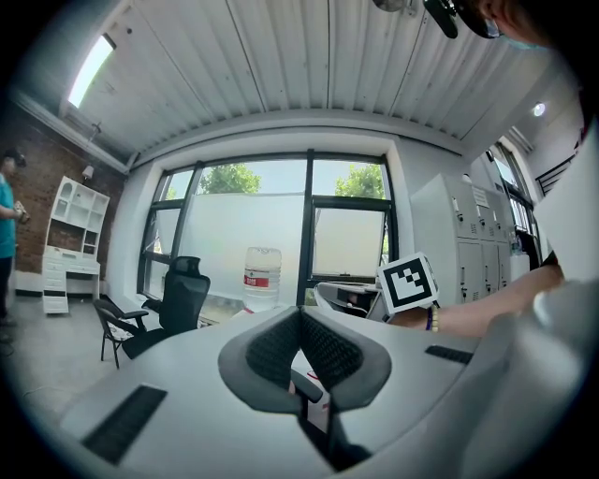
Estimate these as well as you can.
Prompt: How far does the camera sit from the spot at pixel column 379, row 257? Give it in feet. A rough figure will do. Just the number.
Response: 5

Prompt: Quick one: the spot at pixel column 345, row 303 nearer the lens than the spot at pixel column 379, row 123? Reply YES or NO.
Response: YES

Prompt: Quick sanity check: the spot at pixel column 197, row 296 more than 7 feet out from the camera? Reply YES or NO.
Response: NO

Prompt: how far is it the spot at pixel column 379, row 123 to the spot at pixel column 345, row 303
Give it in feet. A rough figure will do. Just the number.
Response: 7

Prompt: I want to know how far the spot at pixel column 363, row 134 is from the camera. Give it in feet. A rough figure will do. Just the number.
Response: 5

